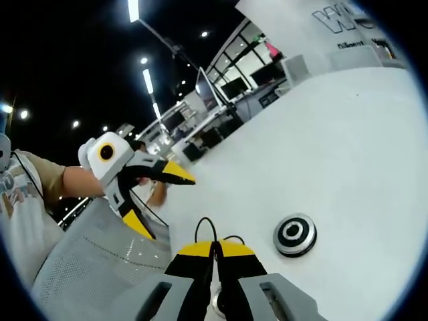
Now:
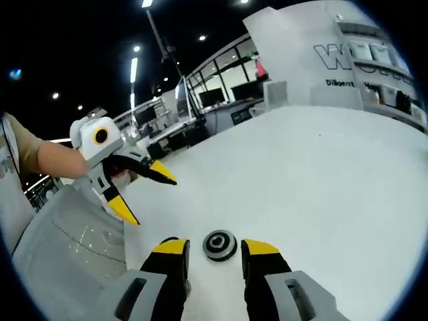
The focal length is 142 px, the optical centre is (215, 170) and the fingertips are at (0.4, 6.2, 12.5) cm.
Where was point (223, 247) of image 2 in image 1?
[302, 237]
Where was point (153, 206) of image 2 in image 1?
[197, 207]
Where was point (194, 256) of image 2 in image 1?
[260, 255]
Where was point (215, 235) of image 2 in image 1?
[289, 222]
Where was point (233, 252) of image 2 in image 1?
[314, 243]
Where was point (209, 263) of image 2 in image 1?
[282, 260]
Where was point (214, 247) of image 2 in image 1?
[289, 239]
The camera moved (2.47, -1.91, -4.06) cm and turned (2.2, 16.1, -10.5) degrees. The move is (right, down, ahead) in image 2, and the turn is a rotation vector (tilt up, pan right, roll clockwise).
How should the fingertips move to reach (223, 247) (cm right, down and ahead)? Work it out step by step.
In image 1: (302, 237)
Lens distortion: too large to triangulate
Depth by eye ≈ 15.3 cm
Right of the camera ≈ 1.0 cm
Down from the camera ≈ 9.3 cm
From the fingertips = (right, down, depth) - fingertips = (1.0, 9.3, 15.3) - (0.4, 6.2, 12.5) = (0.6, 3.1, 2.8) cm
Between the fingers? no
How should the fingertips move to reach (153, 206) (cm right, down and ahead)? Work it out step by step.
In image 1: (197, 207)
Lens distortion: small
Without the rotation = (197, 207) rotated by (-2.2, -16.1, 10.5) degrees = (146, 208)
Shift in x = 146 - 153 = -7 px, too small to triangulate
Depth by eye ≈ 31.4 cm
Right of the camera ≈ -15.2 cm
Down from the camera ≈ 8.8 cm
From the fingertips = (right, down, depth) - fingertips = (-15.2, 8.8, 31.4) - (0.4, 6.2, 12.5) = (-15.6, 2.6, 18.9) cm
Between the fingers? no
